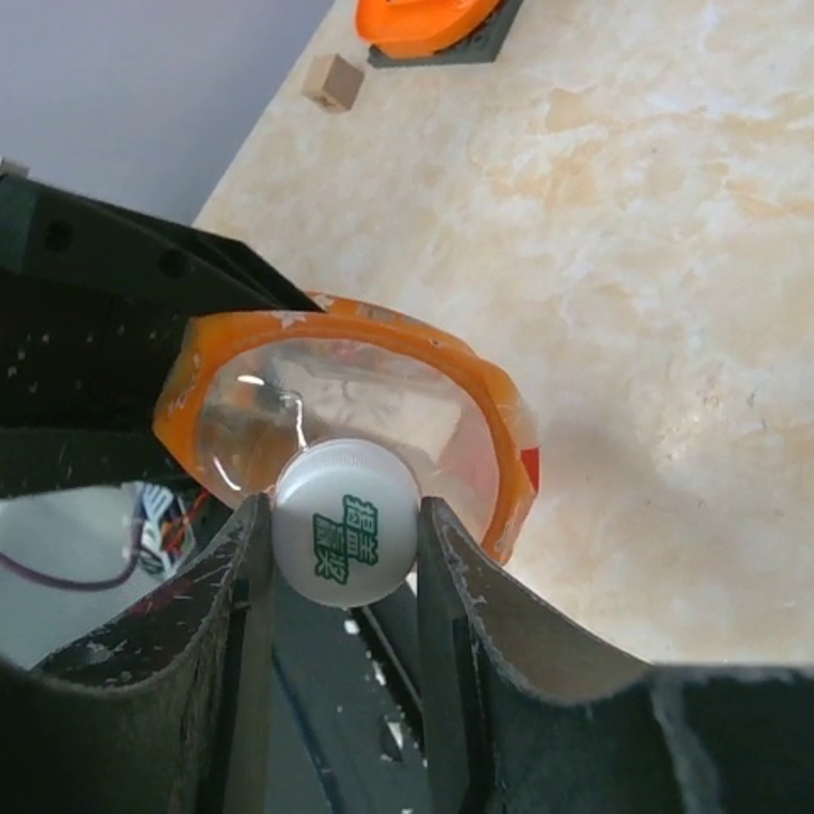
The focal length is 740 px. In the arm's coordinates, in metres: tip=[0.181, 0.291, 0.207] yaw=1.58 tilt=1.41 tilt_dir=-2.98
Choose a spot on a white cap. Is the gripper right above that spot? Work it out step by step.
White cap: pixel (348, 496)
Spot straight below the gripper: (352, 513)
Error right in the image ≈ 0.008 m
Error up in the image ≈ -0.001 m
Image right, in the arm's axes = (cos(yaw), sin(yaw)) = (cos(1.58), sin(1.58)) = (-0.009, 1.000)
Image up, in the arm's axes = (-sin(yaw), cos(yaw)) = (-1.000, -0.009)
Move = error right * image right + error up * image up = 0.008 * (-0.009, 1.000) + (-0.001) * (-1.000, -0.009) = (0.001, 0.008) m
Target = tip + move = (0.181, 0.291) + (0.001, 0.008) = (0.182, 0.299) m
Length of the move = sqrt(0.001^2 + 0.008^2) = 0.008 m
Lined up (within 0.02 m)? 0.008 < 0.02, so yes
